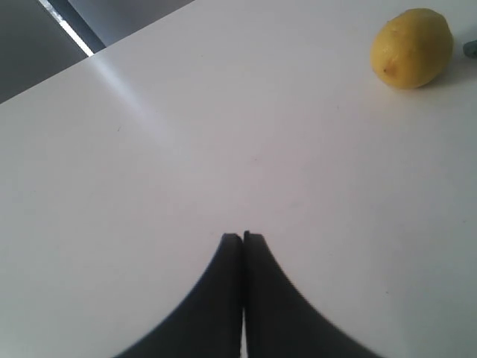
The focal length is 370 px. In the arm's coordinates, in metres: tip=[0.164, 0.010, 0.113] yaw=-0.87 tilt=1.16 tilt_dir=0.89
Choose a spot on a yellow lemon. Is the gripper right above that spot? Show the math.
Yellow lemon: at (411, 48)
Going straight down, the gripper lands: below the image
Error right in the image ≈ 0.101 m
Error up in the image ≈ 0.185 m
Image right, in the arm's axes = (cos(yaw), sin(yaw)) = (cos(-0.87), sin(-0.87)) = (0.645, -0.764)
Image up, in the arm's axes = (-sin(yaw), cos(yaw)) = (0.764, 0.645)
Move = error right × image right + error up × image up = 0.101 × (0.645, -0.764) + 0.185 × (0.764, 0.645) = (0.206, 0.042) m
Goal = tip + move = (0.164, 0.010) + (0.206, 0.042) = (0.370, 0.052) m
Length of the move = √(0.206² + 0.042²) = 0.210 m
Lined up (within 0.02 m)? 0.210 ≥ 0.02, so no
